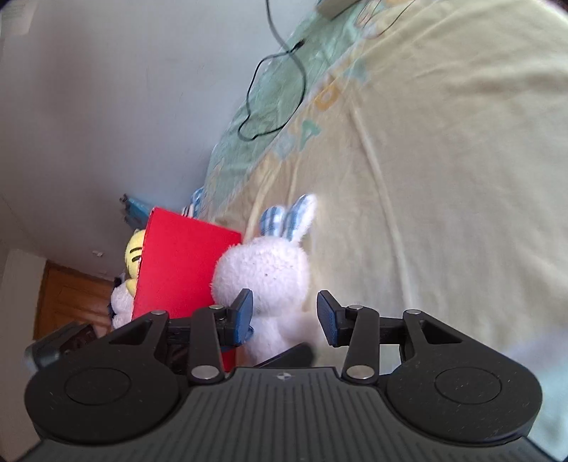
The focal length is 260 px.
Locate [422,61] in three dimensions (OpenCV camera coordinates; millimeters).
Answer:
(106, -130, 153)

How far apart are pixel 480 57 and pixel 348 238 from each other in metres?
0.164

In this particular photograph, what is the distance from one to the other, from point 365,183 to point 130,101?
0.735 m

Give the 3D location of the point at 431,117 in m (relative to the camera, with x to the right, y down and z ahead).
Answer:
(0.095, -0.073, 0.141)

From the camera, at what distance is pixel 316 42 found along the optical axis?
13.37 inches

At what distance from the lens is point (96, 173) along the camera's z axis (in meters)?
0.867

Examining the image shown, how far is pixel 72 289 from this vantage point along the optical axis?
2112 millimetres

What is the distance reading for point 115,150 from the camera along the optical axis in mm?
773

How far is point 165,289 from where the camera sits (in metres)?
0.278

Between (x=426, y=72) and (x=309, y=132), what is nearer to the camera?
(x=426, y=72)

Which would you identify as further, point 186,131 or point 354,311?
point 186,131

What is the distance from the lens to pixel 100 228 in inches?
51.14

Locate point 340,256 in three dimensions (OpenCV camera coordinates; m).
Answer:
(0.040, 0.019, 0.187)

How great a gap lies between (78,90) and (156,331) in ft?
2.800

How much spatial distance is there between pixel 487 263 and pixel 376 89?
170mm

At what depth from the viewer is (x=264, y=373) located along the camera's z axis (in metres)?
0.057

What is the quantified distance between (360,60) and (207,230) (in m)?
0.279

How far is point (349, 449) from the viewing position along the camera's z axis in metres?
0.034

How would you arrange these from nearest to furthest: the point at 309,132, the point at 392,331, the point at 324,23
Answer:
the point at 392,331
the point at 309,132
the point at 324,23

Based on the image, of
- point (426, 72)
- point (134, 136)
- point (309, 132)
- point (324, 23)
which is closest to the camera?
point (426, 72)

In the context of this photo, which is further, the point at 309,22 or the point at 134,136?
the point at 134,136

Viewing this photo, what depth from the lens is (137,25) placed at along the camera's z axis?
40.0cm

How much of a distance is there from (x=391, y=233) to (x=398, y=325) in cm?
8.0
